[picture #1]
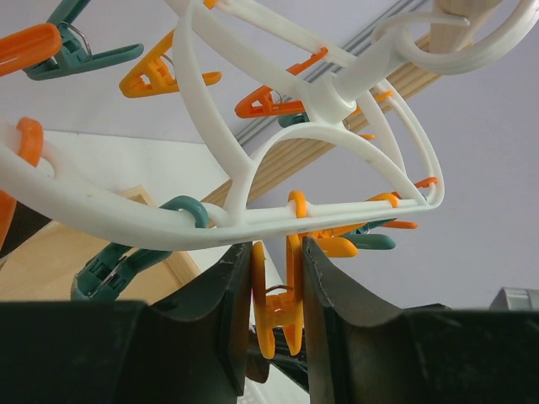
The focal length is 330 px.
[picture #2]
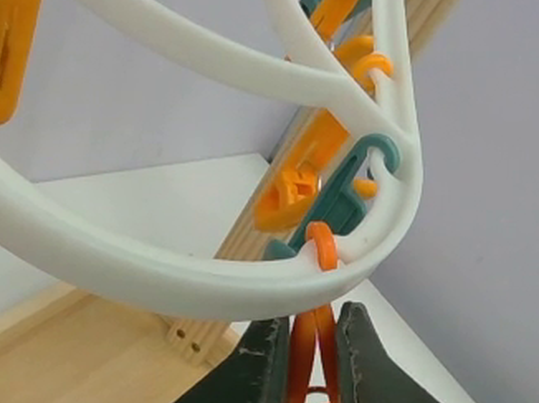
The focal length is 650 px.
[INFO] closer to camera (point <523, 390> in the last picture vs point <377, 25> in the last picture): Point <377, 25> in the last picture
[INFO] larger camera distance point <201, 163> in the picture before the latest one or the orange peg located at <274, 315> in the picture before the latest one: Point <201, 163> in the picture before the latest one
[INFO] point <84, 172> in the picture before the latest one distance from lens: 0.599 metres
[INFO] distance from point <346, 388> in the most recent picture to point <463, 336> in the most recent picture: 0.877 metres
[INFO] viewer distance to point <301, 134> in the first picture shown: 0.148 metres
